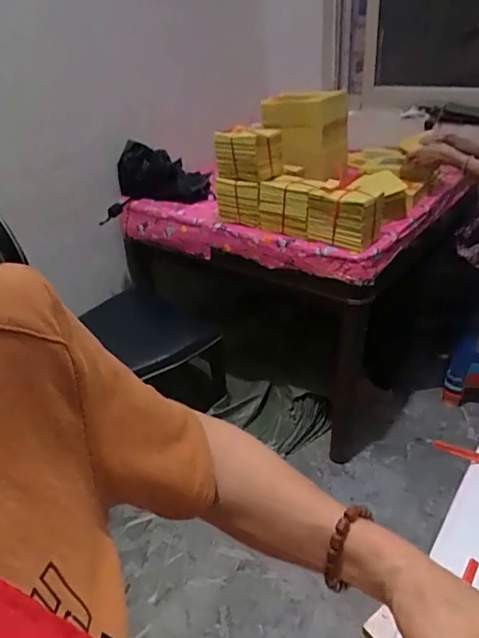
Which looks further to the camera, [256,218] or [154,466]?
[256,218]

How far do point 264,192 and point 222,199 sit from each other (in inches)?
7.52

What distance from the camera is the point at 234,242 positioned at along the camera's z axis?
1565mm

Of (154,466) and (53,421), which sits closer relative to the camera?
(53,421)

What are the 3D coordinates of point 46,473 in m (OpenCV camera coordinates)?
(-0.081, 0.065, 0.206)

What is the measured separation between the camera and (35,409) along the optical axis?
206mm

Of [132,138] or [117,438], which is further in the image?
[132,138]

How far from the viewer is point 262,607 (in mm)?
1356

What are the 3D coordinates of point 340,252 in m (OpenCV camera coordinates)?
(0.277, -0.181, 1.351)

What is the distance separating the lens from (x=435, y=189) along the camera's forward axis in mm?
1748

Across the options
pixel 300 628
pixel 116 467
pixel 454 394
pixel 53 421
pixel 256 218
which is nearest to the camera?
pixel 53 421

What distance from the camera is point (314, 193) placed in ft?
4.463

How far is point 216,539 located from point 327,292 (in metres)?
0.852

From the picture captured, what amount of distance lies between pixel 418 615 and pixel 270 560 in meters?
1.333

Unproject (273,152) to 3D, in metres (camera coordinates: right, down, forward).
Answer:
(0.096, -0.477, 1.409)

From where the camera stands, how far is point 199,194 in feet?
5.741

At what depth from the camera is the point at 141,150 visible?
1.705m

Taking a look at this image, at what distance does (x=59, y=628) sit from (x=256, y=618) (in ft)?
4.478

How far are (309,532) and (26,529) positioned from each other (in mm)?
191

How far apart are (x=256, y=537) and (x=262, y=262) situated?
4.034 feet

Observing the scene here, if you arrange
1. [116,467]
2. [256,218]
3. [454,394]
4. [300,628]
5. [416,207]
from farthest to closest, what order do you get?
[454,394], [416,207], [256,218], [300,628], [116,467]

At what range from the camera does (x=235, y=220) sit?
158.5cm

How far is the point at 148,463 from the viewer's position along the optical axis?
0.281 m
